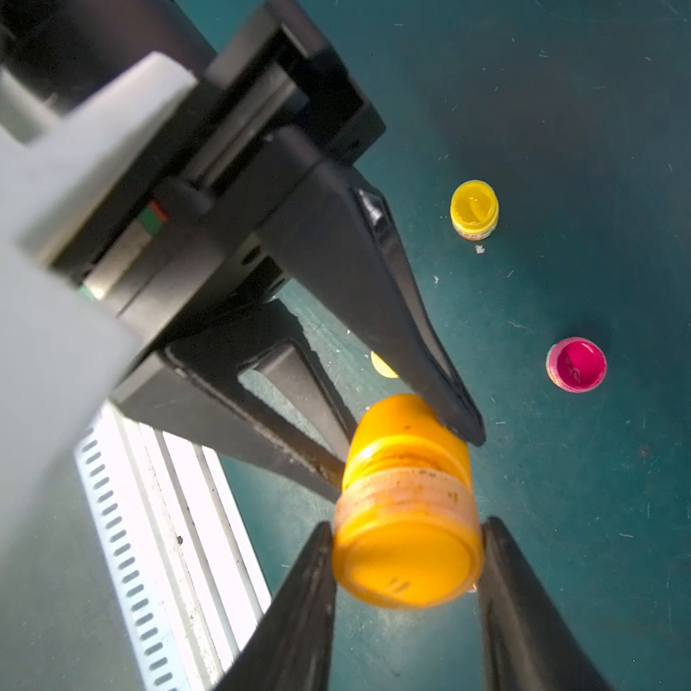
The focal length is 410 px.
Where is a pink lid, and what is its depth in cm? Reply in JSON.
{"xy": [577, 364], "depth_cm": 26.8}
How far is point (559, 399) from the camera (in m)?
0.283
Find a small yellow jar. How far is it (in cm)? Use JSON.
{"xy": [408, 542], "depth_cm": 8.5}
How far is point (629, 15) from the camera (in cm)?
29.7
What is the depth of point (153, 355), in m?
0.100
